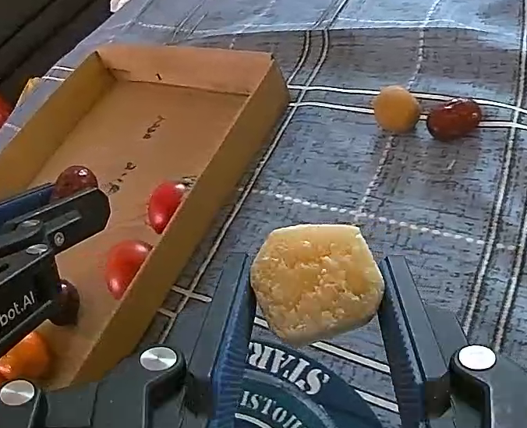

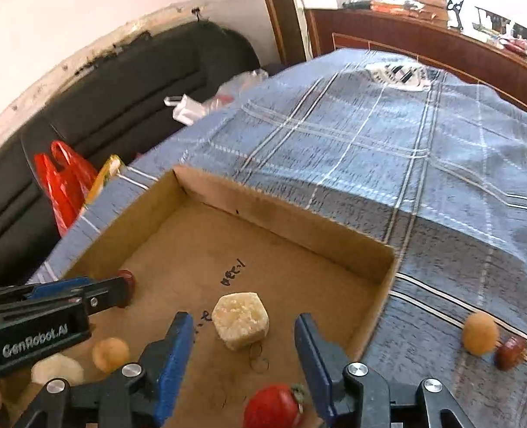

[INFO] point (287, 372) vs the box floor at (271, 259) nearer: point (287, 372)
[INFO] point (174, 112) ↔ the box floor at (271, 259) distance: 838 millimetres
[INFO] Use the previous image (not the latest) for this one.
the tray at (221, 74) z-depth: 331 millimetres
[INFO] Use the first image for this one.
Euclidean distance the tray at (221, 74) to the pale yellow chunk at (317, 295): 256 millimetres
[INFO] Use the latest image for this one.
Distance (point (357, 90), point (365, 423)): 394 millimetres
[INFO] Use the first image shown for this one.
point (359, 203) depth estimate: 246 millimetres
